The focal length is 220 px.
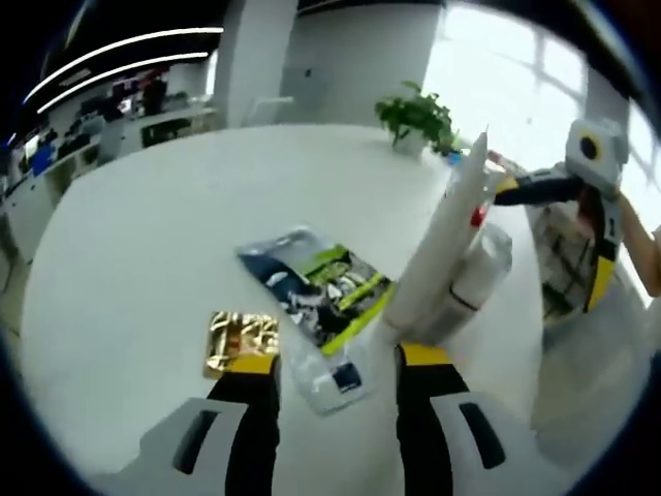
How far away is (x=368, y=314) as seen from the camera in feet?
0.680

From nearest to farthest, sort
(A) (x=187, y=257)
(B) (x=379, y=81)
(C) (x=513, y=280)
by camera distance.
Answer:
(A) (x=187, y=257), (C) (x=513, y=280), (B) (x=379, y=81)

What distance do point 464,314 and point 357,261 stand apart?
5.88 inches

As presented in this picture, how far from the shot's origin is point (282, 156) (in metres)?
0.543

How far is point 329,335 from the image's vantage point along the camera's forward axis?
0.182 metres

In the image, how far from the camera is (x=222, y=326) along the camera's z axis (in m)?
0.168

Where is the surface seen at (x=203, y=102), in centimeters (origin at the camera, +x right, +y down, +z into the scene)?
(-197.4, -217.4, 233.1)

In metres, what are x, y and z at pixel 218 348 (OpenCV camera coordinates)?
(-0.098, 0.084, 0.151)

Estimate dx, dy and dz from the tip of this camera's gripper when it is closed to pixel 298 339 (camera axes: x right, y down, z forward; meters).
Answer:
(-0.029, 0.028, 0.051)

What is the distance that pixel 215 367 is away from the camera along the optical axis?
13.8cm

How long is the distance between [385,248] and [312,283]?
0.413ft

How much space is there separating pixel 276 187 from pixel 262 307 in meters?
0.261

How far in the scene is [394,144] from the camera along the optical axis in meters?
0.870

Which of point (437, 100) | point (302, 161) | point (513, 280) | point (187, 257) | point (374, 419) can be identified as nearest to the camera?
point (374, 419)

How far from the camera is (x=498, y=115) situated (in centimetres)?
143.8

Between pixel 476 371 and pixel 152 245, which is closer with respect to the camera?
pixel 476 371

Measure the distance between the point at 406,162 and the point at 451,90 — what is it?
6.133 ft

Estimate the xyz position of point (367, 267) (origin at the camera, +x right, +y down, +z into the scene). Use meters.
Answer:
(0.038, 0.023, 0.259)

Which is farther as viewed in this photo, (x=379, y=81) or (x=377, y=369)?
(x=379, y=81)

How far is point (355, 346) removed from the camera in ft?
0.584

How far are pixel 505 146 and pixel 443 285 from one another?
7.859 feet

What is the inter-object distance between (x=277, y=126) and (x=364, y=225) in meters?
0.864

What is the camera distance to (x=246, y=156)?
1.673 feet

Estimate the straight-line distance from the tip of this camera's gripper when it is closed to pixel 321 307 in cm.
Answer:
8.0

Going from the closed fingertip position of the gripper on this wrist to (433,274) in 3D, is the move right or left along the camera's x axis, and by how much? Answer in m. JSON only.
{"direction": "right", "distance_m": 0.063}

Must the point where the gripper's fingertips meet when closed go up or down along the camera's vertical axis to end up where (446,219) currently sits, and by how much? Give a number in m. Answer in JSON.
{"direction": "up", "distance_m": 0.066}

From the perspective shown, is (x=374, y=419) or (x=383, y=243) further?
(x=383, y=243)
